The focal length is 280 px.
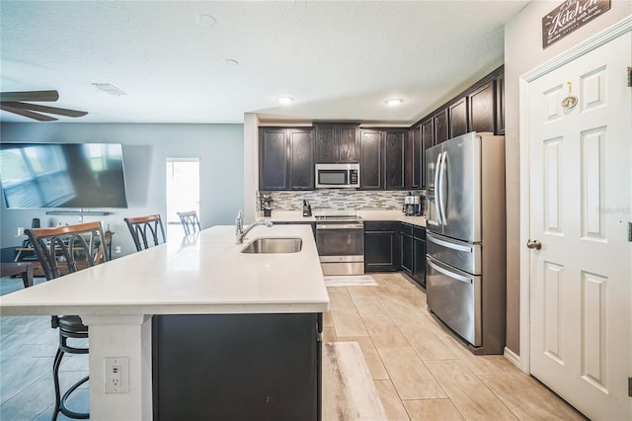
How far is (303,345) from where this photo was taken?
3.49 feet

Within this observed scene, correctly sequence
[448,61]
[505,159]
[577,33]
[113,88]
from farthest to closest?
[113,88], [448,61], [505,159], [577,33]

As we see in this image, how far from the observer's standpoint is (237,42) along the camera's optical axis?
7.82ft

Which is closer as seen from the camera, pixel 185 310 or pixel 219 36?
pixel 185 310

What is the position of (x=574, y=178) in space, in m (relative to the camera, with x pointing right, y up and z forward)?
(1.45, 0.18, 1.59)

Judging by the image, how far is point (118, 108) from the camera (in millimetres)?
4129

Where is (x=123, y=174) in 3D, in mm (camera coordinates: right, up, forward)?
(-3269, 613, 4820)

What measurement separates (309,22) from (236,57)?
889mm

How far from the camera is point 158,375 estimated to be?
1.03 metres

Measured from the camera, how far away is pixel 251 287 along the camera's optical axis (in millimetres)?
1012

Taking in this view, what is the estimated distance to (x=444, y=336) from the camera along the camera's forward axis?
99.0 inches

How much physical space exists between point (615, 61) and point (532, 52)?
2.02 feet

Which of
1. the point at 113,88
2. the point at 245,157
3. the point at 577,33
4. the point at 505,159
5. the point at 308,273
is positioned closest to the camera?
the point at 308,273

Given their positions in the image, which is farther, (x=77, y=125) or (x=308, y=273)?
(x=77, y=125)

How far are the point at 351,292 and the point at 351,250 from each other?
0.90 meters

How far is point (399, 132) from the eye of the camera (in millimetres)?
4898

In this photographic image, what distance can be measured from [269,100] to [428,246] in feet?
8.95

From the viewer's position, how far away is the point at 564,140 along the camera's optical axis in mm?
1646

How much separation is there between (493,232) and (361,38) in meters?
1.88

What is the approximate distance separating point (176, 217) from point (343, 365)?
418 centimetres

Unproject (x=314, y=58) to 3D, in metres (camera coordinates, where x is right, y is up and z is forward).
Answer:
(-0.01, 1.42, 2.66)

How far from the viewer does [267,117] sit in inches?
182

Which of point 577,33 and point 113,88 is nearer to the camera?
point 577,33
